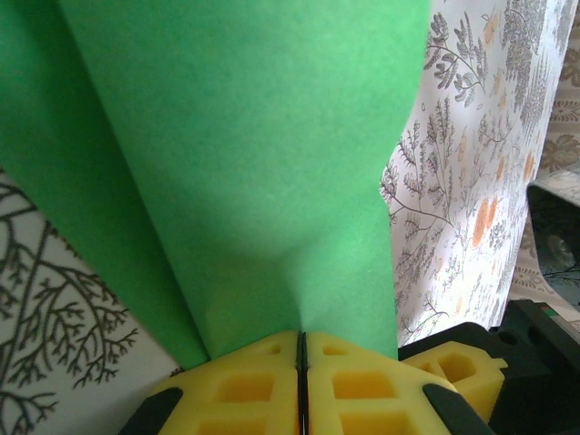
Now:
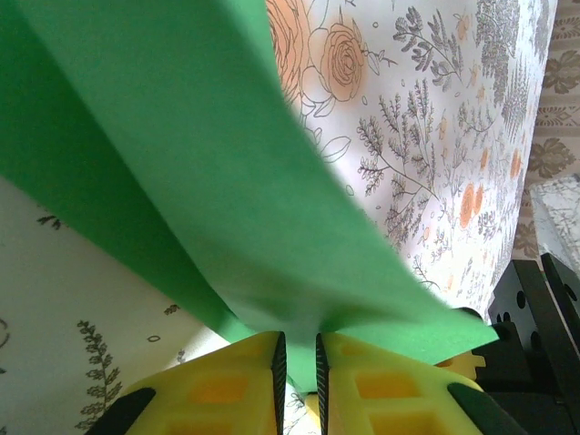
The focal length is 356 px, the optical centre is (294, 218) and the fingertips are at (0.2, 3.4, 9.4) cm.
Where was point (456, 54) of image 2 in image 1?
[481, 61]
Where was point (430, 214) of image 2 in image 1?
[444, 244]
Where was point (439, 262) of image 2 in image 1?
[450, 289]
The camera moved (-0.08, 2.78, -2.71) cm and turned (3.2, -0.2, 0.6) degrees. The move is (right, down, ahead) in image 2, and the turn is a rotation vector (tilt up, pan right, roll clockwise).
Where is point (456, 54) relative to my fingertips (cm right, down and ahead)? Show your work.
Match in image 1: (481, 61)
Lens distortion: small
Corrected for the turn = (481, 61) rotated by (-3.2, 0.2, -0.6) degrees = (477, 82)
Shift in y = 82 - 54 = 28 px
Pixels from centre = 82 - 218 = -136 px
Depth = (focal length * move down - pixels from centre * move ahead) / shift = (356 * 2.78 - (-136) * (-2.71)) / 28 = (989.68 - 368.56) / 28 = 621.12 / 28 = 22.2 cm
Right of the camera ≈ 10.2 cm
Down from the camera ≈ -10.4 cm
From the fingertips = (right, down, depth) - fingertips = (10.2, -10.4, 22.2) - (0.2, 3.4, 9.4) = (10.0, -13.8, 12.8) cm
Would the fingertips close on that exact spot? no
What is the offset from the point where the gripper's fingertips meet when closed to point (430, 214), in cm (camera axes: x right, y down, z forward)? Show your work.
Match in image 1: (444, 244)
Lens distortion: small
Corrected for the turn = (444, 244) rotated by (-3.2, 0.2, -0.6) degrees = (447, 263)
Shift in y = 263 - 214 = 49 px
Pixels from centre = 263 - 218 = 45 px
Depth = (focal length * move down - pixels from centre * move ahead) / shift = (356 * 2.78 - 45 * (-2.71)) / 49 = (989.68 - (-121.95)) / 49 = 1111.63 / 49 = 22.7 cm
Right of the camera = (x - centre x) * depth / focal length = (430 - 294) * 22.7 / 356 = 8.7 cm
Down from the camera = (y - centre y) * depth / focal length = (214 - 218) * 22.7 / 356 = -0.3 cm
From the fingertips = (right, down, depth) - fingertips = (8.7, -0.3, 22.7) - (0.2, 3.4, 9.4) = (8.5, -3.7, 13.3) cm
Would the fingertips close on that exact spot? no
